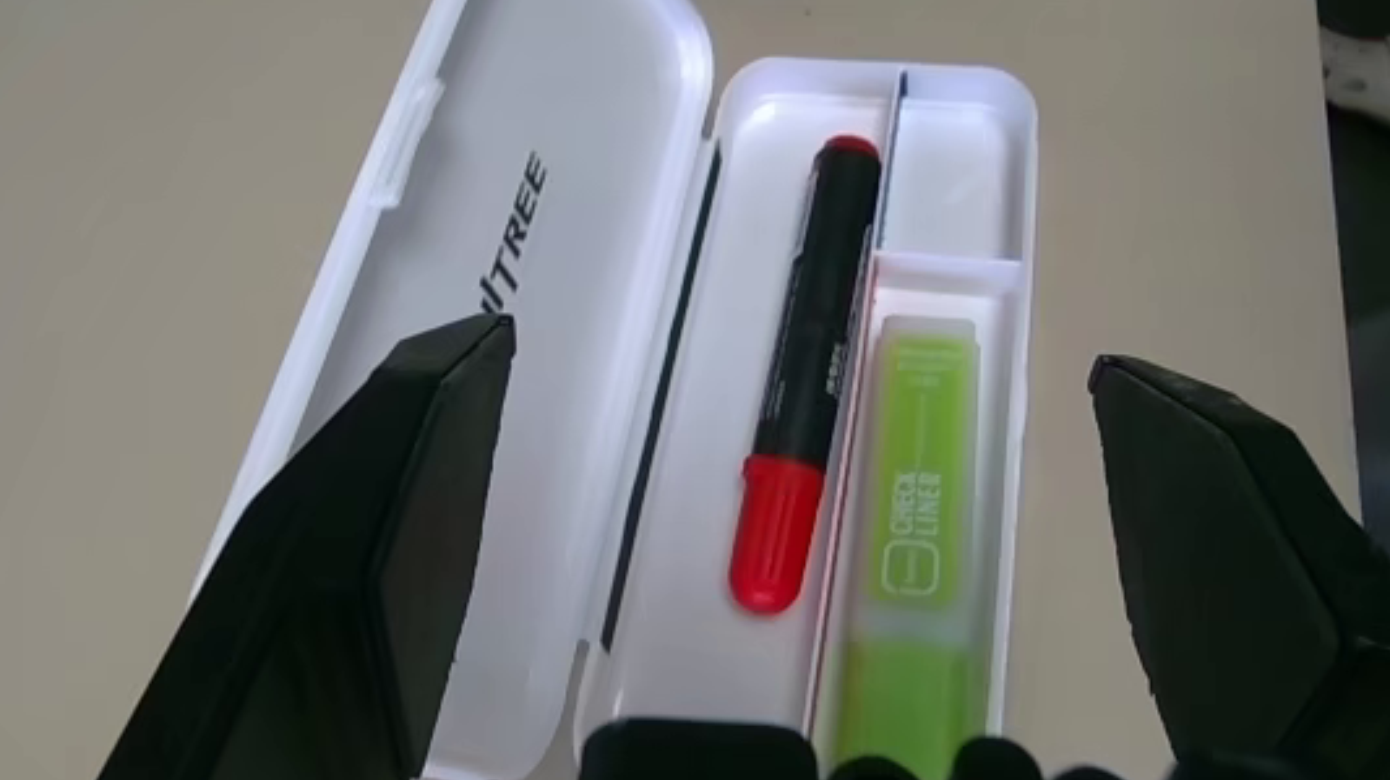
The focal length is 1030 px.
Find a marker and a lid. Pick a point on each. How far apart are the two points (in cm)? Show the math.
Marker: pixel (812, 353), depth: about 24.6 cm
Lid: pixel (528, 173), depth: about 23.0 cm
Gap in the image plane: about 7.6 cm
Depth gap = 24.6 - 23.0 = 1.6 cm
Total distance = sqrt(gap in the image plane^2 + depth gap^2) = sqrt(7.6^2 + 1.6^2) = 7.8 cm
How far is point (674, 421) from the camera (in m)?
0.255
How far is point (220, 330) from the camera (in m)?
0.295
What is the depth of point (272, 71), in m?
0.345
